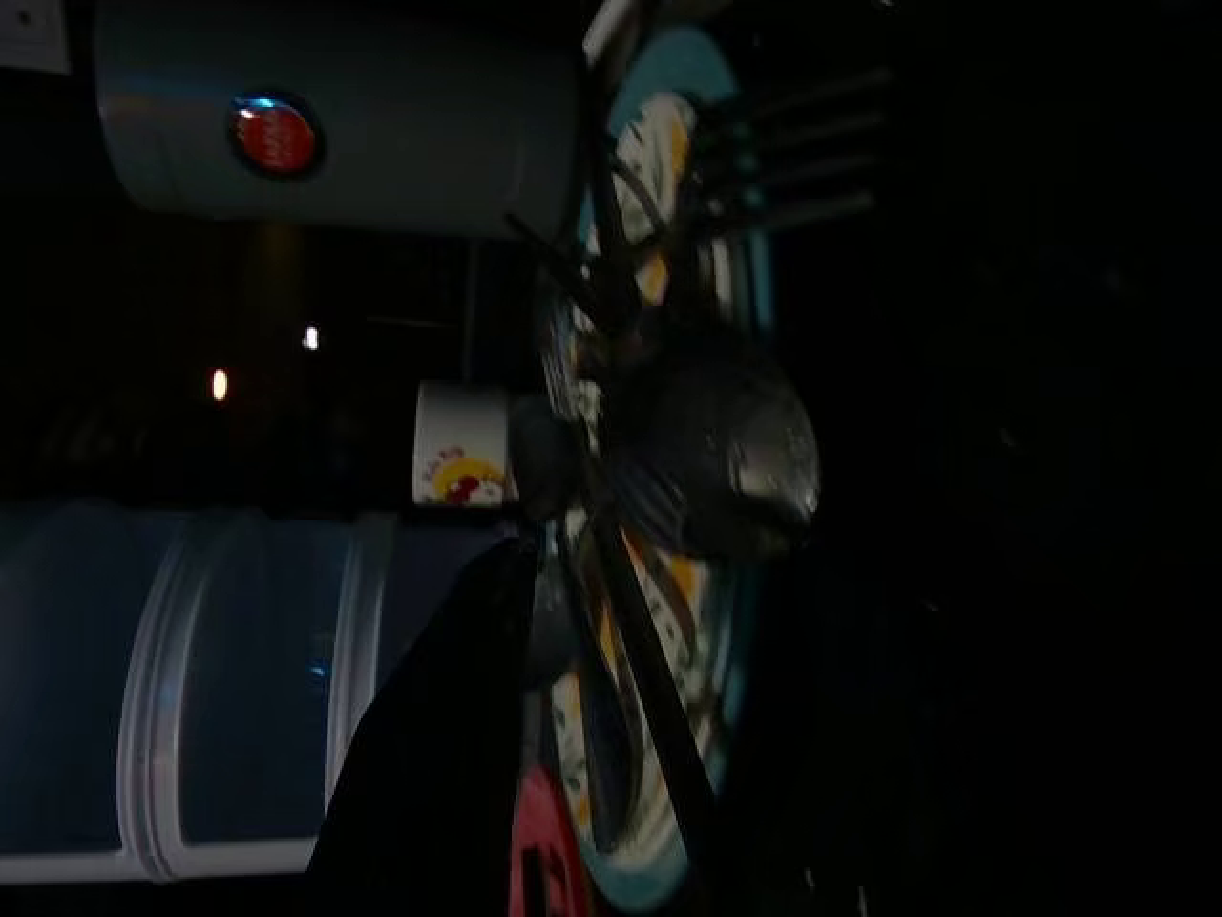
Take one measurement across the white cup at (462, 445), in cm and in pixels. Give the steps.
Physical size ≈ 7.9 cm
Edge pixels: (462, 386), (462, 507)
Size in pixels = 507 - 386 = 121 px
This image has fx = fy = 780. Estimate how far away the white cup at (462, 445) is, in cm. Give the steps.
Distance = focal length × physical size / size in pixels = 780 × 7.9 / 121 = 50.9 cm
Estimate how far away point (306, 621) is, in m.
0.511
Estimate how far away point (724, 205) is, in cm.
11.7
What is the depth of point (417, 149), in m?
0.415
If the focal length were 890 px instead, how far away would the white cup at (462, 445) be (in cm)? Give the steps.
Distance = focal length × physical size / size in pixels = 890 × 7.9 / 121 = 58.1 cm
